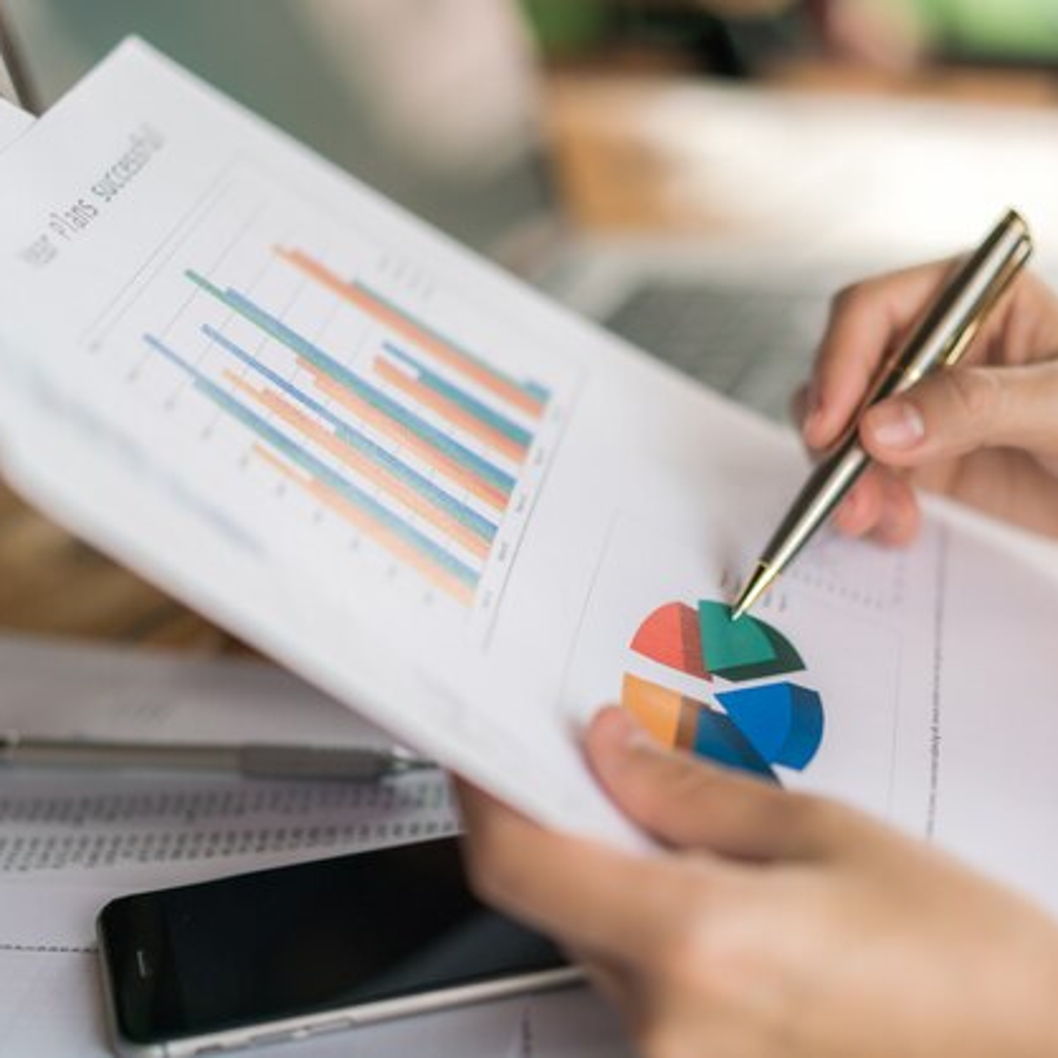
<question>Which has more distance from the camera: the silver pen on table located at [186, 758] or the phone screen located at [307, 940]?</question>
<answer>The silver pen on table</answer>
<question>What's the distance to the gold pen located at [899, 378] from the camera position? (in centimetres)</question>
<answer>67.0 centimetres</answer>
